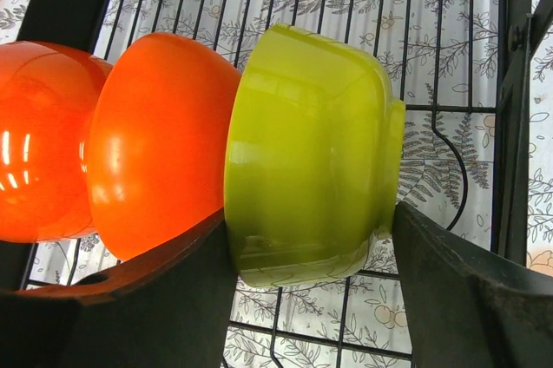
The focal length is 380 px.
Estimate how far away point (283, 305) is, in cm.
22.0
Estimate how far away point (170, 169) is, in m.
0.132
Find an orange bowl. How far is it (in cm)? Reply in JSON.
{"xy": [25, 88], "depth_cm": 16.4}
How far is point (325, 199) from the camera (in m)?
0.115
